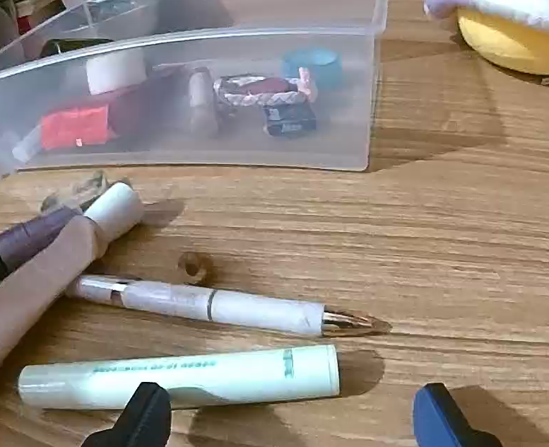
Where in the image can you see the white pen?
(220, 306)

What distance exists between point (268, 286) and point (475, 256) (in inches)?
3.22

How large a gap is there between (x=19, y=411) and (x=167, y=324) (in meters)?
0.067

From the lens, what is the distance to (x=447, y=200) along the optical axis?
0.609 ft

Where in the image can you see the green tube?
(184, 377)

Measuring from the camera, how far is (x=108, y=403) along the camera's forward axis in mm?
122

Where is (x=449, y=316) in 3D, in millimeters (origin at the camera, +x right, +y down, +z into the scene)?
(60, 31, 140)

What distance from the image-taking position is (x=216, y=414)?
0.124m

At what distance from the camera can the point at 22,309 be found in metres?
0.146

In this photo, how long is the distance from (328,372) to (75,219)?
0.124m

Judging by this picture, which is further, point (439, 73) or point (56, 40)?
point (439, 73)

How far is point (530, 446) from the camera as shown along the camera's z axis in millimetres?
100

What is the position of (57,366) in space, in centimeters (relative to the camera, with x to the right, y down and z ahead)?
(-7.5, 4.7, 13.1)

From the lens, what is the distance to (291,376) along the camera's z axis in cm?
11.7

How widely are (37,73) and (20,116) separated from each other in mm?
40

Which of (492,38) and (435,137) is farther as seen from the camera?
(492,38)

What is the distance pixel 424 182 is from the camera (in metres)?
0.197

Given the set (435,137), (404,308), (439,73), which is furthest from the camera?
(439,73)

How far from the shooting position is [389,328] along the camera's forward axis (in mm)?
140
